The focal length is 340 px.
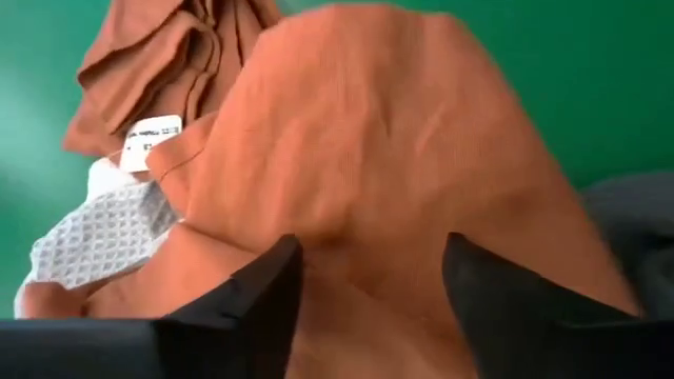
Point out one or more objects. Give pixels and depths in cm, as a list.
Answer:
- fine grid [105,232]: 22.1 cm

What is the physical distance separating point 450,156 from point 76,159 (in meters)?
0.309

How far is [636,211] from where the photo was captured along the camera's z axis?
0.456ft

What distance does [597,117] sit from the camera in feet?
0.549

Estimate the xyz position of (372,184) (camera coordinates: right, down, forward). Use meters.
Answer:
(0.011, -0.003, 0.112)

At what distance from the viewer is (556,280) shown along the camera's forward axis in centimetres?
10.2

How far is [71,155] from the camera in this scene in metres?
0.285

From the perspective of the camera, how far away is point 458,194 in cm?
10.9

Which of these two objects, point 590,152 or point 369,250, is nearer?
point 369,250

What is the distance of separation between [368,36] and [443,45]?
2.5 centimetres

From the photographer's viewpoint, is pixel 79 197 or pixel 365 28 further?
pixel 79 197

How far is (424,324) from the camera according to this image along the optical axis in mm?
109

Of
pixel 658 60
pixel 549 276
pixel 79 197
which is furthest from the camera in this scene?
pixel 79 197

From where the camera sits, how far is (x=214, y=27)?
9.19 inches

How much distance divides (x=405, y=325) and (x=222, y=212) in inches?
3.07

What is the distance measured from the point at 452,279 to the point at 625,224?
95 mm

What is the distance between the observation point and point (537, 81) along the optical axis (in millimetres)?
179

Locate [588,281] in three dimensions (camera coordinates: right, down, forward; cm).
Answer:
(7.3, 2.6, 9.9)
